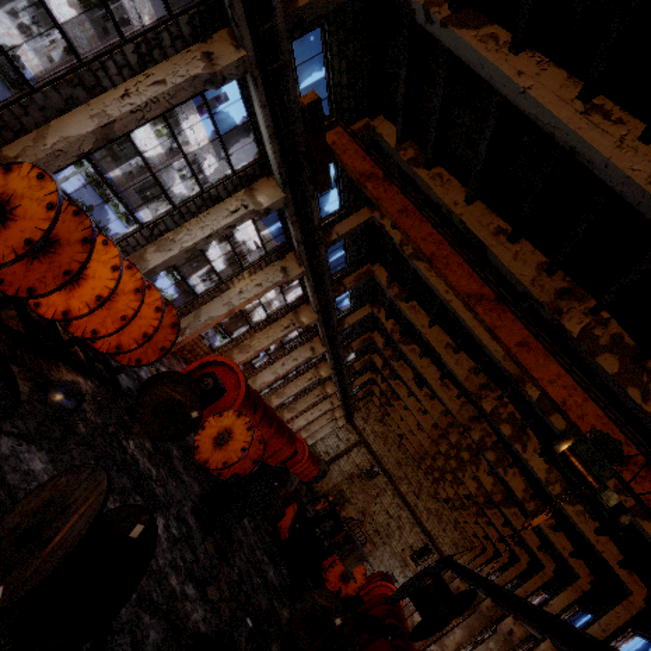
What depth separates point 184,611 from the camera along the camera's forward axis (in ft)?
23.1

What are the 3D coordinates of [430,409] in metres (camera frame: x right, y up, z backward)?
(6.77, -5.49, -28.72)

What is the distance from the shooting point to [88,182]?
29908 mm

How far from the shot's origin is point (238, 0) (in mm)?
8970

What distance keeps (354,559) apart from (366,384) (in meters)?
28.4

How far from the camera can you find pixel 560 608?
20.0m

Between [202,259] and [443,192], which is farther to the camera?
[202,259]

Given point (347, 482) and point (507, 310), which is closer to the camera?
point (507, 310)

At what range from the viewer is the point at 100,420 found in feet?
28.3

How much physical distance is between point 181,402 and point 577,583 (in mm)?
20799

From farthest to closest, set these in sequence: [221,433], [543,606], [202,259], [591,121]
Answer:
1. [202,259]
2. [543,606]
3. [221,433]
4. [591,121]

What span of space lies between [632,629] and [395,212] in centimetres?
1687

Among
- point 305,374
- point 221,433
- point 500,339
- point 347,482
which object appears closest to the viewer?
point 500,339

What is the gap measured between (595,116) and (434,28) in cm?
396

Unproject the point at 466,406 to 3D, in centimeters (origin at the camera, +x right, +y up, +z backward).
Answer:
(766, -446, -2414)

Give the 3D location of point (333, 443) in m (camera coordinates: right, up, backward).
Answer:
(0.86, -12.41, -46.25)

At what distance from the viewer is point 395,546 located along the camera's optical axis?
137 feet

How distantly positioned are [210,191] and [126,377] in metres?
5.93

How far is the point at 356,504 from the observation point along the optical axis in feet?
143

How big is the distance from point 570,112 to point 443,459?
3168 centimetres

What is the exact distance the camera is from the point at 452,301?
55.0 ft

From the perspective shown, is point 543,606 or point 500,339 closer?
point 500,339

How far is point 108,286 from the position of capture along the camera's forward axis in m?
8.30
